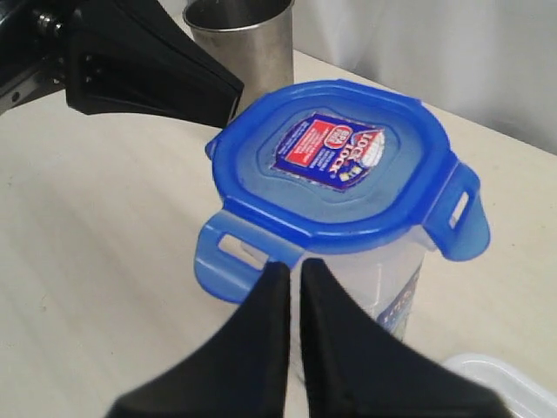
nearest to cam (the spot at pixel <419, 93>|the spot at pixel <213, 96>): the spot at pixel <213, 96>
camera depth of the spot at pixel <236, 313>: 8.6 cm
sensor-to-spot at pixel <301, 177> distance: 14.7 cm
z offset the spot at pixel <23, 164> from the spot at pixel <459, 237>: 34.8 cm
